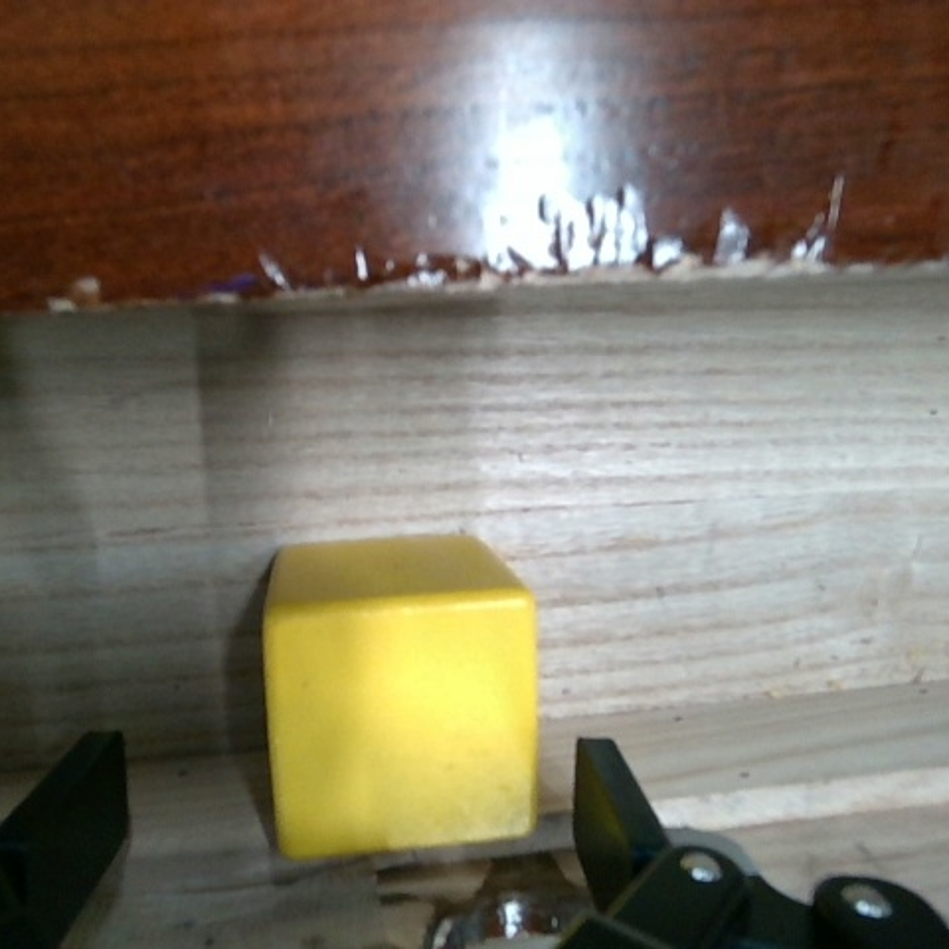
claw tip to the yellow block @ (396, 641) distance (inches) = 1.6
